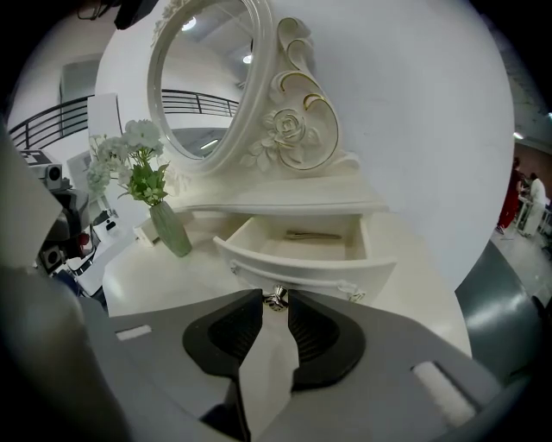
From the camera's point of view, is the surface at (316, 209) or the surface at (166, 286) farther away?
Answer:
the surface at (166, 286)
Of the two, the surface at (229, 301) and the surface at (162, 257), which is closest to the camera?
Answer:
the surface at (229, 301)
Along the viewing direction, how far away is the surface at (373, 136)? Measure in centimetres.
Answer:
16.5 cm
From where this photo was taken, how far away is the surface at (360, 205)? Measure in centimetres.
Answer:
10.9 cm
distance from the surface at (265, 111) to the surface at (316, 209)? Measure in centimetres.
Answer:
20.8 cm
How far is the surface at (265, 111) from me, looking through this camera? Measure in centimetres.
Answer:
19.1 cm
